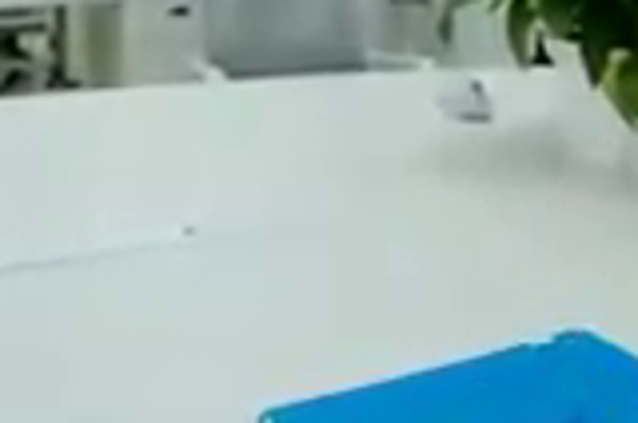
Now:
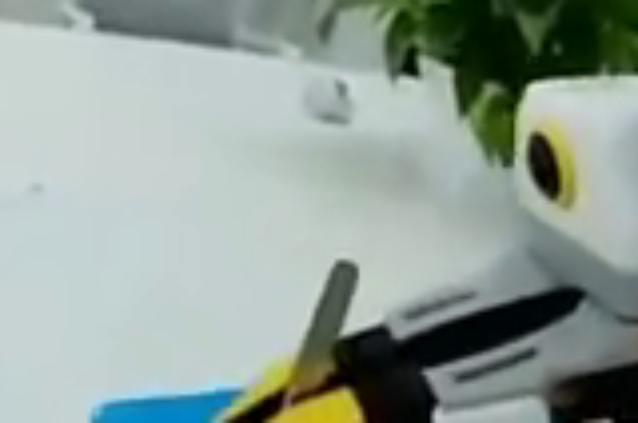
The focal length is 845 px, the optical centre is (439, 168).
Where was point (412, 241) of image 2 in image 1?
[568, 218]
